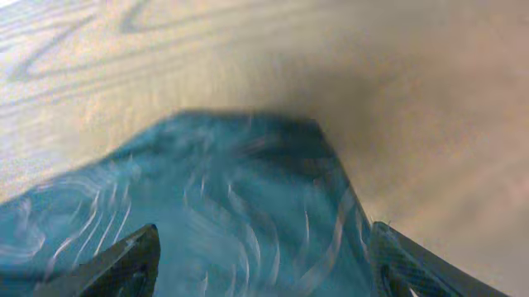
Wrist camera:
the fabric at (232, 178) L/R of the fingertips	Left.
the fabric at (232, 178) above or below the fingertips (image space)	Above.
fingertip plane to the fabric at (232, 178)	4.3 inches.
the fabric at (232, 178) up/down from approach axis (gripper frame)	1.5 inches down.
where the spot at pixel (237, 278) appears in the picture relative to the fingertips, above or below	Below.
